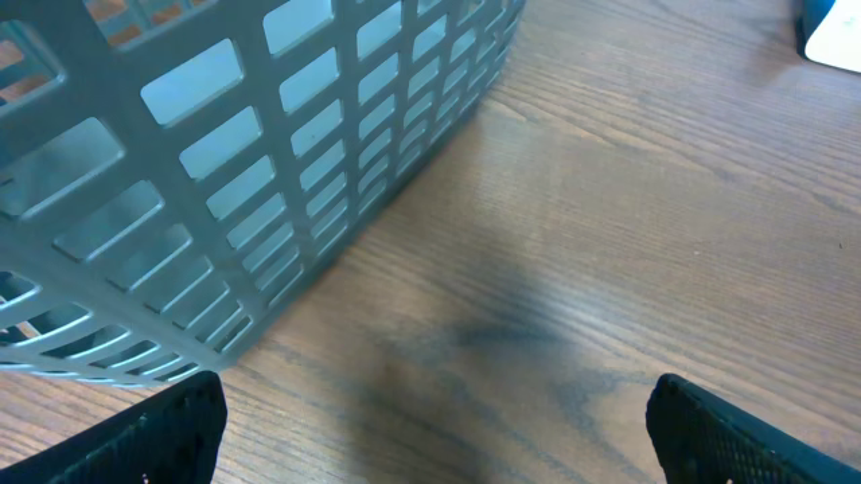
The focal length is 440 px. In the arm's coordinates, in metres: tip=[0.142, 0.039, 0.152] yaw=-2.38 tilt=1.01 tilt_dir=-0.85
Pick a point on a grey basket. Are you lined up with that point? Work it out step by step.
Grey basket: pixel (141, 156)
Where the gripper would land, going straight down: (409, 462)
Error right in the image ≈ -0.073 m
Error up in the image ≈ 0.053 m
Image right, in the arm's axes = (cos(yaw), sin(yaw)) = (cos(-2.38), sin(-2.38)) = (-0.724, -0.690)
Image up, in the arm's axes = (-sin(yaw), cos(yaw)) = (0.690, -0.724)
Move = error right · image right + error up · image up = -0.073 · (-0.724, -0.690) + 0.053 · (0.690, -0.724) = (0.089, 0.012) m
Goal = tip + move = (0.142, 0.039) + (0.089, 0.012) = (0.231, 0.051) m
Distance to move = √(0.089² + 0.012²) = 0.090 m
Lined up (within 0.02 m)? 0.090 ≥ 0.02, so no
